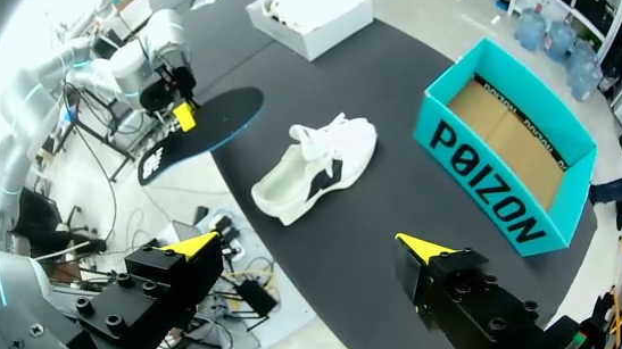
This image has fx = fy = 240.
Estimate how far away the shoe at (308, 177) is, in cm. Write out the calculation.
Actual size ≈ 24.4 cm
Endpoints: (281, 221), (346, 119)
Size in pixels = √((346 - 281)² + (221 - 119)²) = 121 px
Distance from the camera = focal length × actual size / size in pixels = 240 × 24.4 / 121 = 48.4 cm
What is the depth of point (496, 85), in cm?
47.8
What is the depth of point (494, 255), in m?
0.362
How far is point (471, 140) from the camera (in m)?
0.342
